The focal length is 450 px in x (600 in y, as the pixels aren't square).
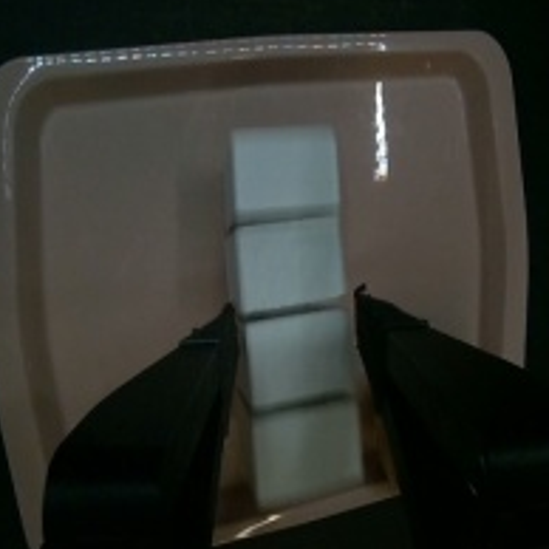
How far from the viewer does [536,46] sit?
0.646 ft

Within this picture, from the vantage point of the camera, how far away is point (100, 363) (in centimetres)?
16.2

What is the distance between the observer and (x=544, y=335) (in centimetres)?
20.6

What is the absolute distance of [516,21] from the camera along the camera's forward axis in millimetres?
194
